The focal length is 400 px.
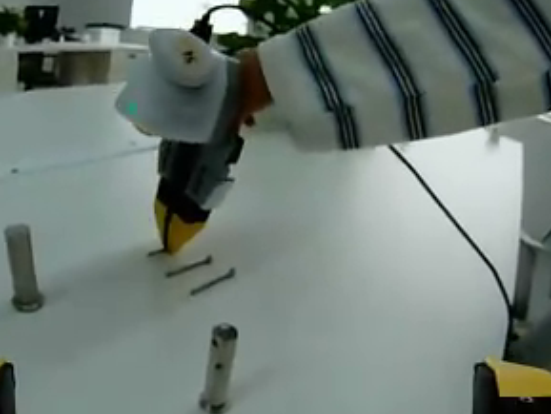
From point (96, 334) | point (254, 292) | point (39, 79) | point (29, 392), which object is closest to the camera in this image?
point (29, 392)

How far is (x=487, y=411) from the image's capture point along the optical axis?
0.080 m

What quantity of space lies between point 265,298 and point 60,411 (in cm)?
19.1

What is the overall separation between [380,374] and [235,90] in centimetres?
23.1

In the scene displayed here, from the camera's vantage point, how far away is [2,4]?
380.8cm

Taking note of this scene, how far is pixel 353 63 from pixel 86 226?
0.298 m

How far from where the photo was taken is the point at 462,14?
22.7cm

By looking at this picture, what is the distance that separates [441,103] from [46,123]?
2.325 feet

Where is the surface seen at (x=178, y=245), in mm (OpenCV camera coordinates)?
(-87, 35, 354)

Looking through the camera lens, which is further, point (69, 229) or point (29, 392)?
point (69, 229)

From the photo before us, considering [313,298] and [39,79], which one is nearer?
[313,298]

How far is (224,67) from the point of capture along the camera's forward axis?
0.264 m

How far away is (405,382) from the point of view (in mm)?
265

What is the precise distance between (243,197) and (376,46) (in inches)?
12.06

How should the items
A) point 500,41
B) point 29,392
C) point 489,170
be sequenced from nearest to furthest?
point 29,392 < point 500,41 < point 489,170

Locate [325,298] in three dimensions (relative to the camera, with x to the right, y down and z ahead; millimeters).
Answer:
(45, 81, 349)

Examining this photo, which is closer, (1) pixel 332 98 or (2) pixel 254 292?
(1) pixel 332 98

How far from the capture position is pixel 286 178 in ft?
2.016

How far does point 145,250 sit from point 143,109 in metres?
0.159

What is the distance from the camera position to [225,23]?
3.218 metres

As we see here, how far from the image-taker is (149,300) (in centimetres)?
30.0

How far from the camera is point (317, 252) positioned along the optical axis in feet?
1.379

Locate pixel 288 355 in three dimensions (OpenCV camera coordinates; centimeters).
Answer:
(1.1, 10.7, 27.7)
